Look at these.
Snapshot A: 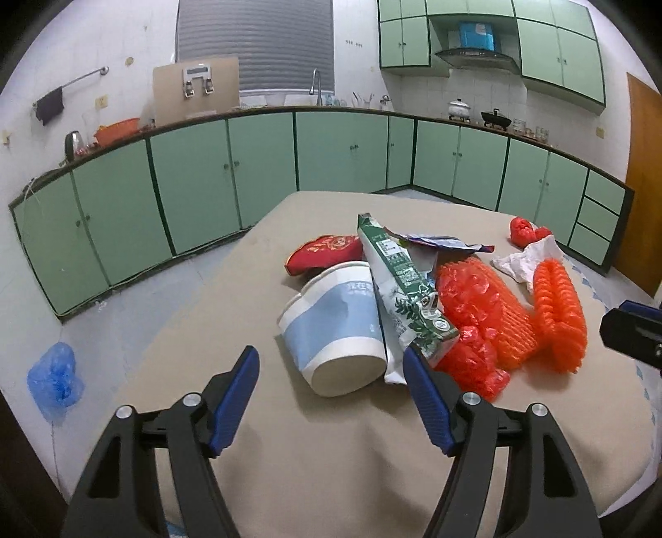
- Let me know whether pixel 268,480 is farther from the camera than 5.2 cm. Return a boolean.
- true
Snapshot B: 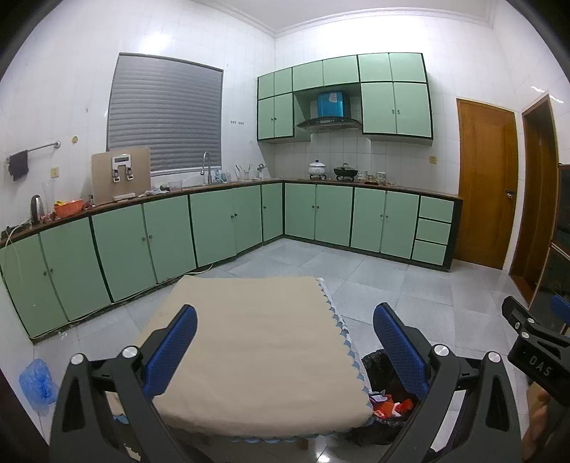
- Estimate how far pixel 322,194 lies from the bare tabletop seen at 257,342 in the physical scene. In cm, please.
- roughly 215.5 cm
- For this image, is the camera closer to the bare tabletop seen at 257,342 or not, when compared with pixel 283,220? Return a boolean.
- true
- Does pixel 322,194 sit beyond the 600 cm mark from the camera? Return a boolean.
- false
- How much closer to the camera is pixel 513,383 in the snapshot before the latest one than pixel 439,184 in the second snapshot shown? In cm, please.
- 187.3 cm
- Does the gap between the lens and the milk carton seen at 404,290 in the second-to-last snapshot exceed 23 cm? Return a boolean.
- false
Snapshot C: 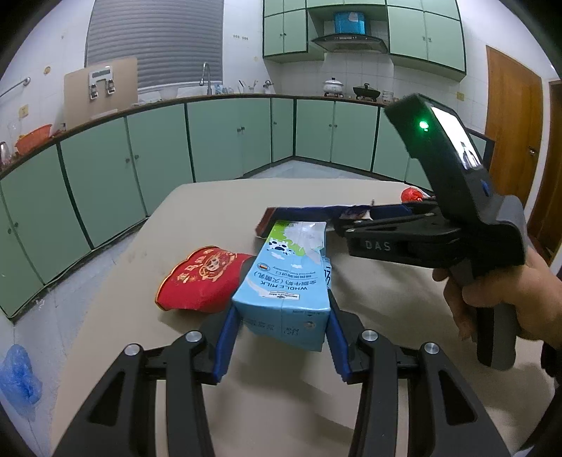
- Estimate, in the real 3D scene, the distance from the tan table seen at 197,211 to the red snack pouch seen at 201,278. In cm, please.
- roughly 19.6 cm
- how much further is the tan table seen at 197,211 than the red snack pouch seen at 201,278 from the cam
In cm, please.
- roughly 16.6 cm
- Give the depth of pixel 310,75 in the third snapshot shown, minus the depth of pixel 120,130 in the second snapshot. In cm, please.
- 74.3 cm
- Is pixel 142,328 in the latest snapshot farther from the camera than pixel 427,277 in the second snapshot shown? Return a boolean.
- false
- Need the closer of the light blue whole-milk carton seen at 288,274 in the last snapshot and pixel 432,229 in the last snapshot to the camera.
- pixel 432,229 in the last snapshot
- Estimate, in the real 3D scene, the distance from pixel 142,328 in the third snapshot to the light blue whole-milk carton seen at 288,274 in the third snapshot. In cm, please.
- roughly 14.3 cm
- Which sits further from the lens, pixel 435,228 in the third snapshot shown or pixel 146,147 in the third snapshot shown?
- pixel 146,147 in the third snapshot shown
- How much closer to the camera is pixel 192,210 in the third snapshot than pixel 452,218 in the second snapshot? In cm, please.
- 130.5 cm
